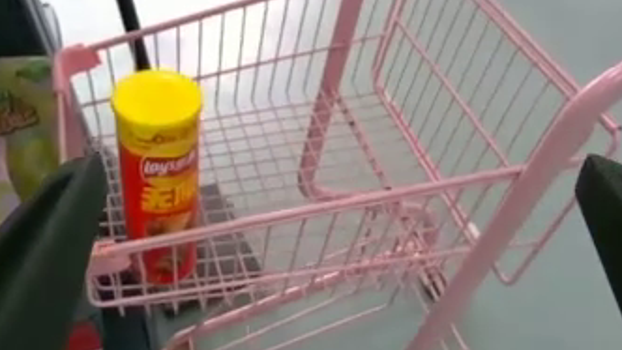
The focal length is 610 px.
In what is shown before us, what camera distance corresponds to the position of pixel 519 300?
123.3cm

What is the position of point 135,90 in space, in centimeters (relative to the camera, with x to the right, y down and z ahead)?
(-14.0, -6.6, 48.9)

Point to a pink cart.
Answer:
[482,102]

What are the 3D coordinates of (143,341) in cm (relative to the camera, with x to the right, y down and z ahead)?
(-30.0, 29.4, 108.0)

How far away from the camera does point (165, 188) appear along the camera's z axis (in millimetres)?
516

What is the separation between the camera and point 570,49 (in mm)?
1865

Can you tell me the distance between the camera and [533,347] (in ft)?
3.84

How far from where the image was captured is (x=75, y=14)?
196.6 centimetres

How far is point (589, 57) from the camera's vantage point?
184.4 centimetres

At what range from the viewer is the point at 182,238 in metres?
0.50

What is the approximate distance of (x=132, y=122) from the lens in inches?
18.39
